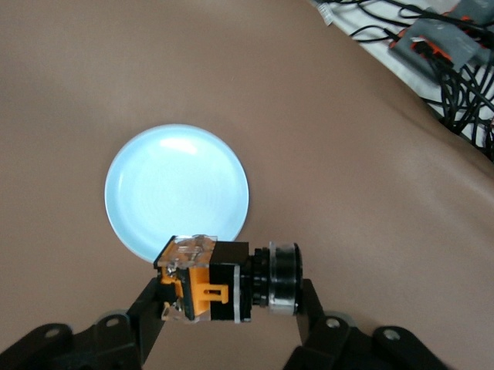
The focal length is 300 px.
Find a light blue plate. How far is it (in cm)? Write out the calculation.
Location: (177, 181)
Edge pixels: (106, 207), (243, 170)
Apparent size = √((243 - 106)² + (207 - 170)²) = 142 px
Physical size ≈ 18.5 cm
Distance = focal length × physical size / apparent size = 300 × 18.5 / 142 = 39.1 cm
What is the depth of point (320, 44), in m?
0.416
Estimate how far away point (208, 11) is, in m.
0.395
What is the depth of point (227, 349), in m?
0.435
